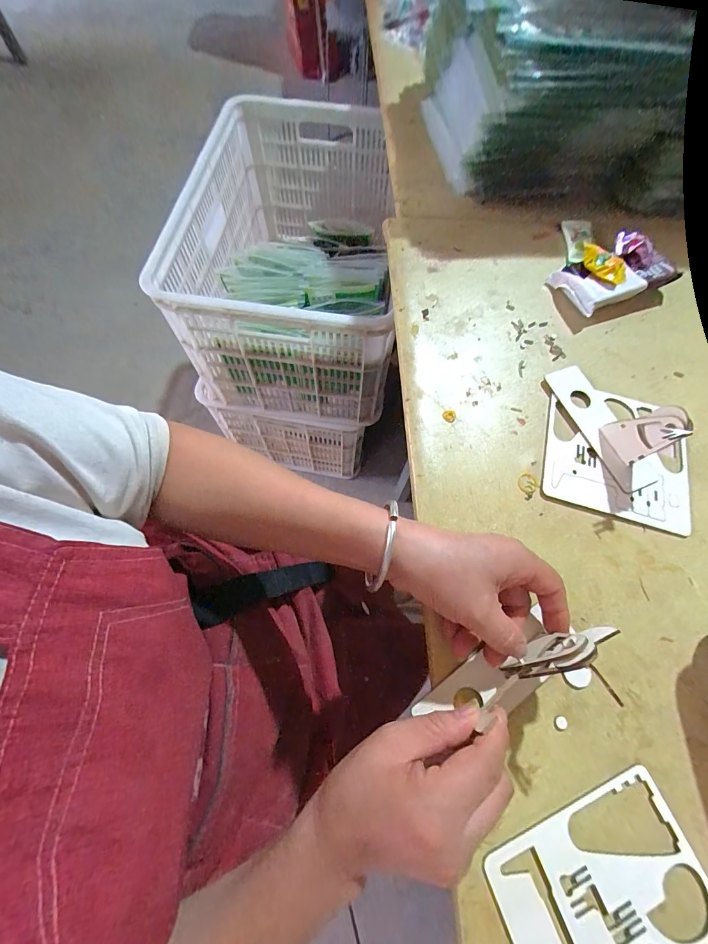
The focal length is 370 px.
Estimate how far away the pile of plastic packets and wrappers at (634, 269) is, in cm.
46.8
